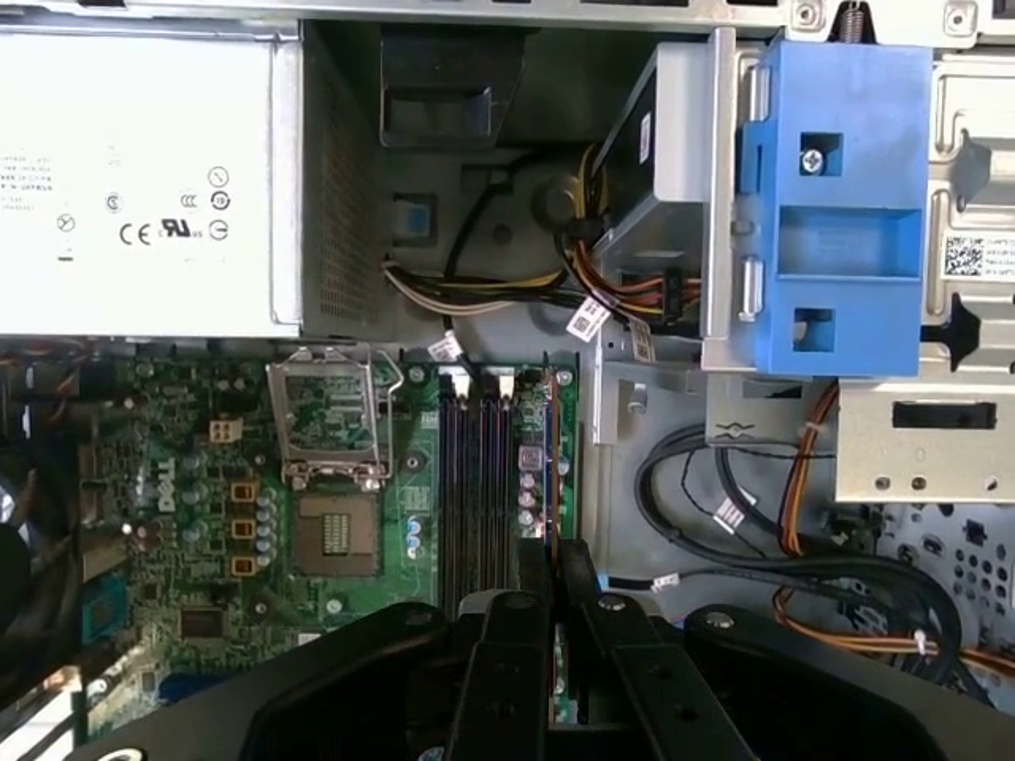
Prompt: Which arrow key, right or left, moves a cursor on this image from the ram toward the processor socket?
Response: left

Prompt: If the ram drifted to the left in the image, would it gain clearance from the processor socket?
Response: no

